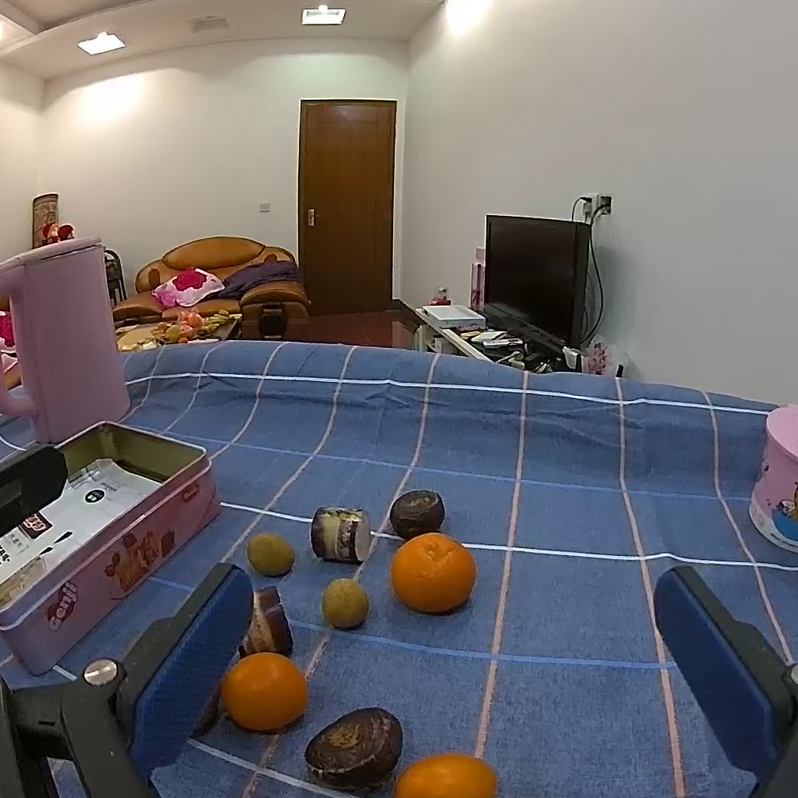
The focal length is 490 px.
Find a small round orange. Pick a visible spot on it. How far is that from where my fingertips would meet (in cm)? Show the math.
Where the fingertips would meet: at (456, 562), depth ≈ 12.9 cm
Small round orange: at (435, 571), depth ≈ 24.9 cm
Forward = object depth - fingertip depth = 24.9 - 12.9 = 12.0 cm
Right of the fingertips ≈ -1.0 cm
Down from the fingertips ≈ 3.9 cm
Total distance = √(forward² + right² + down²) = √(12.0² + (-1.0)² + 3.9²) = 12.7 cm
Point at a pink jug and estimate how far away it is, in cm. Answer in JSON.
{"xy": [57, 285], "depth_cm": 36.3}
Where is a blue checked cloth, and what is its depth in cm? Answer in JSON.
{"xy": [575, 485], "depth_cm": 38.7}
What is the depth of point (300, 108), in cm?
351.2
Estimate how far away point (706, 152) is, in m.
1.057
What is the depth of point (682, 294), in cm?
127.9
